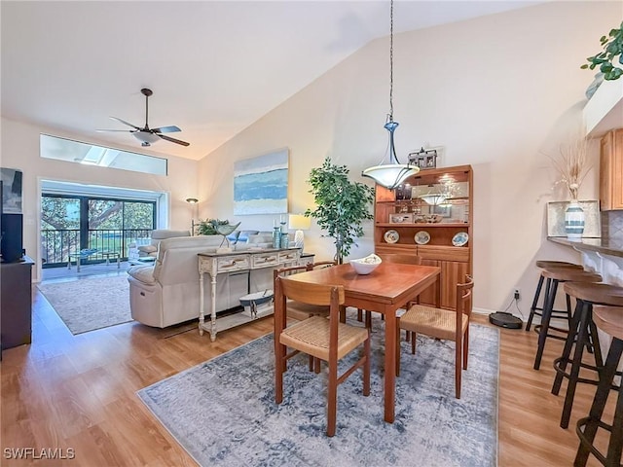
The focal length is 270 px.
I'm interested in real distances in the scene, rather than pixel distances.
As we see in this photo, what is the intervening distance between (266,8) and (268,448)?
4.49 meters

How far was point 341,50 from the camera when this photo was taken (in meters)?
4.49

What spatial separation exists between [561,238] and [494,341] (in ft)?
4.01

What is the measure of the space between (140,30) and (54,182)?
4.40m

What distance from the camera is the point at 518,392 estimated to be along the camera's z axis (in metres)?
1.86

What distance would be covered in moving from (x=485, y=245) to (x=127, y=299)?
5.16 meters

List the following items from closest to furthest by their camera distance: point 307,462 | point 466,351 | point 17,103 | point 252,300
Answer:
point 307,462 < point 466,351 < point 252,300 < point 17,103

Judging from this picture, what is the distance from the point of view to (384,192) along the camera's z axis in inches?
161

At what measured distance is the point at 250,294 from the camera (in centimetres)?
338

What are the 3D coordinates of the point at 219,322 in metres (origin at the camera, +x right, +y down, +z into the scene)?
(-1.01, 0.98, 2.94)

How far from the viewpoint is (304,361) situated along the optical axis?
2279 mm

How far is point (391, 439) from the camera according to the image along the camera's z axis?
1437mm

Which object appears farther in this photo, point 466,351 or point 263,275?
point 263,275

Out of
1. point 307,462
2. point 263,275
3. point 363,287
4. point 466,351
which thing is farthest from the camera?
point 263,275

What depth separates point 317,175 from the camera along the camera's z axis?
14.0 ft

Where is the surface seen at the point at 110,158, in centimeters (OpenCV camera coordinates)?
(-467, -175, 620)

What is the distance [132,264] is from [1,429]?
5.55m

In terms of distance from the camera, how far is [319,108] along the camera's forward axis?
510 cm

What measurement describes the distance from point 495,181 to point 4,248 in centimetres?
529

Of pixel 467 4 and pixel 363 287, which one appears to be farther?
pixel 467 4

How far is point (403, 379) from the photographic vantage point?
2.01m

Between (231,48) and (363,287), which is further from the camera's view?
(231,48)

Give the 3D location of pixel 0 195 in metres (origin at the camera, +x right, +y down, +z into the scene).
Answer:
(-2.73, -0.34, 2.34)
